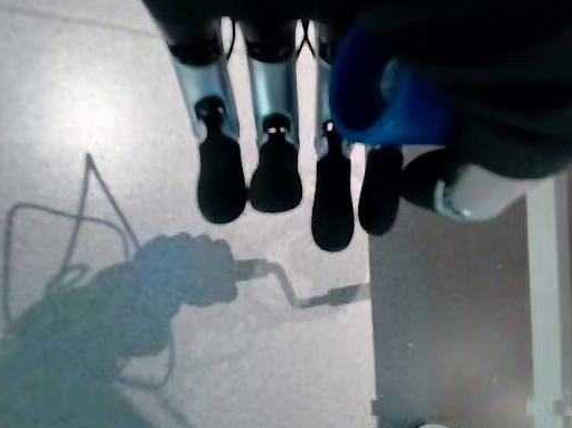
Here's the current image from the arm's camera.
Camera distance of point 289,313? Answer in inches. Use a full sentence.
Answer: The distance from the camera to point 289,313 is 16.1 in.
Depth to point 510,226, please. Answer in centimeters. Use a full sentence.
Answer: Along the camera's viewing axis, point 510,226 is 56.7 cm out.
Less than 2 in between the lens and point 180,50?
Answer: no
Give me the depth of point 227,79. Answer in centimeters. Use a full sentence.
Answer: Along the camera's viewing axis, point 227,79 is 11.9 cm out.
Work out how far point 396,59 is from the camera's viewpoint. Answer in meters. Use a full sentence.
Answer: The distance between the lens and point 396,59 is 0.070 m.
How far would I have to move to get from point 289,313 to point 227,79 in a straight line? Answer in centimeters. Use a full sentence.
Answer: The segment joining point 289,313 and point 227,79 has a length of 33.1 cm.
